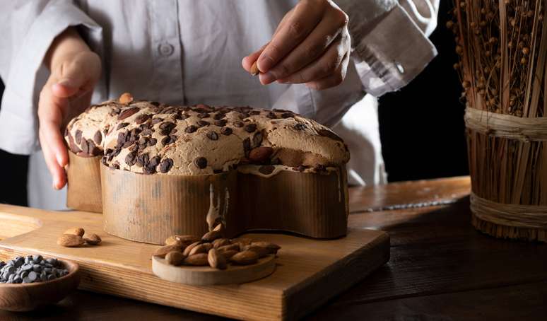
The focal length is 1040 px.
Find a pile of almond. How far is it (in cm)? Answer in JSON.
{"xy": [213, 249], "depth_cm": 93.7}
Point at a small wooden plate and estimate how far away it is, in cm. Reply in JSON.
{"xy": [214, 273], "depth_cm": 92.1}
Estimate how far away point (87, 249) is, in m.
1.032
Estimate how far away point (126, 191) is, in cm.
105.1
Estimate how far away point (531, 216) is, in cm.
112.5
